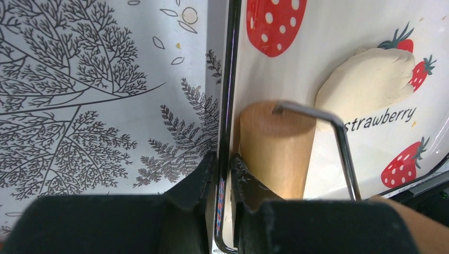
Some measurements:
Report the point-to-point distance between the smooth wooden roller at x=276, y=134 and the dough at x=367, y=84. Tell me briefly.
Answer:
Around 10.0 centimeters, point to point.
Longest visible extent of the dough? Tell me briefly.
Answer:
I'd guess 7.7 centimeters.
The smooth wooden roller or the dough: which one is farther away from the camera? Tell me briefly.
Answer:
The farther one is the dough.
